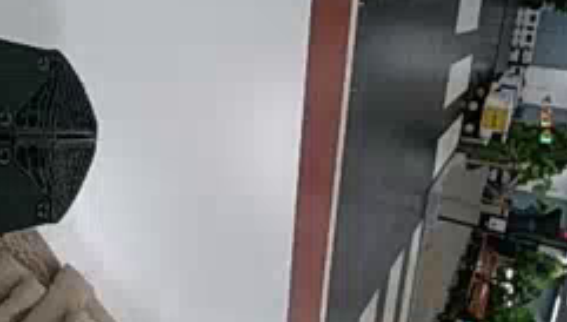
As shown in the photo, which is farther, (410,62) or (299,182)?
(410,62)

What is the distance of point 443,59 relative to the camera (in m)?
5.845

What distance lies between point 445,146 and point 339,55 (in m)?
4.625

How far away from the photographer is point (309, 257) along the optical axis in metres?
3.223

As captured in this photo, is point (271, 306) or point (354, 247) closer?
point (271, 306)

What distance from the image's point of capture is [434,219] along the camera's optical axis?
683.1 cm

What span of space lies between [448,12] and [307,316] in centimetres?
381.0

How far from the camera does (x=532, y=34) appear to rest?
44.390 feet

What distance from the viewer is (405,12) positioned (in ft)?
13.302

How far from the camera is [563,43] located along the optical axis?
13302 mm

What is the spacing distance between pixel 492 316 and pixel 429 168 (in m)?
5.822

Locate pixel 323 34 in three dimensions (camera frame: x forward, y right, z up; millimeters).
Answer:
(2714, 212, 682)

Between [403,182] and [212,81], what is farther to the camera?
[403,182]

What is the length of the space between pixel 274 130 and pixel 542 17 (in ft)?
49.387

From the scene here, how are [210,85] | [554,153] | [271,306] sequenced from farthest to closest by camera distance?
[554,153] > [271,306] > [210,85]

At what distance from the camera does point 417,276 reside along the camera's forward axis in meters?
6.932

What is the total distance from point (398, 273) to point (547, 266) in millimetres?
8593

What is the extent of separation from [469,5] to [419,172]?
254.3cm

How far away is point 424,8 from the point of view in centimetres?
455.0

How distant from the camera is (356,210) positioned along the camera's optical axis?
12.815ft

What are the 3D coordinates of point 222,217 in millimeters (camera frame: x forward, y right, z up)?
(411, -49, -45)

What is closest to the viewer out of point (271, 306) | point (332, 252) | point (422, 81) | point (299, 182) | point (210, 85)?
point (210, 85)

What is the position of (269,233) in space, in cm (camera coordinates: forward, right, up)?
(49.3, -1.4, -6.9)
